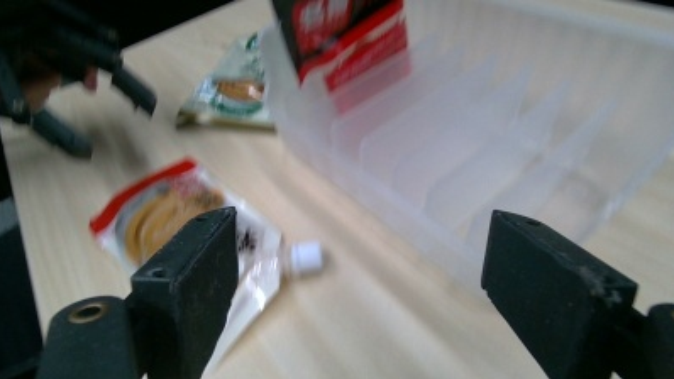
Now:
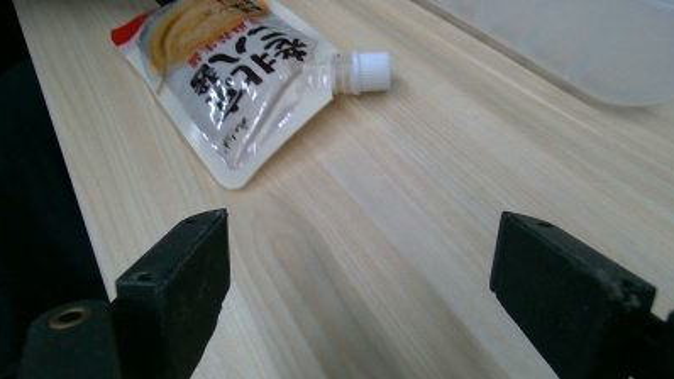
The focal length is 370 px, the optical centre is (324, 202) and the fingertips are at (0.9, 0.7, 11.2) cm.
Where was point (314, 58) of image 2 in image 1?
[262, 245]
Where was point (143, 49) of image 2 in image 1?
[119, 240]
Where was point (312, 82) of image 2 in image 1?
[261, 272]
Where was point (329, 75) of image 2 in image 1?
[276, 262]
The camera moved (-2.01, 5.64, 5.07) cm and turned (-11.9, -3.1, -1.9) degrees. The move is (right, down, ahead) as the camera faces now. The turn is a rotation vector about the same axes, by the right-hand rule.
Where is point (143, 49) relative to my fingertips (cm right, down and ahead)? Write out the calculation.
Match in image 1: (119, 240)
Lens distortion: small
Without the rotation = (119, 240) rotated by (11.9, 3.1, 1.9) degrees = (144, 157)
Shift in y = 157 - 49 = 108 px
Pixels from centre = 157 - 202 = -45 px
Depth = (focal length * move down - pixels from centre * move ahead) / shift = (370 * 5.64 - (-45) * 5.07) / 108 = (2086.8 - (-228.15)) / 108 = 2314.95 / 108 = 21.4 cm
Right of the camera ≈ -10.7 cm
Down from the camera ≈ -9.0 cm
From the fingertips = (right, down, depth) - fingertips = (-10.7, -9.0, 21.4) - (0.9, 0.7, 11.2) = (-11.6, -9.7, 10.2) cm
Would the fingertips close on that exact spot? no
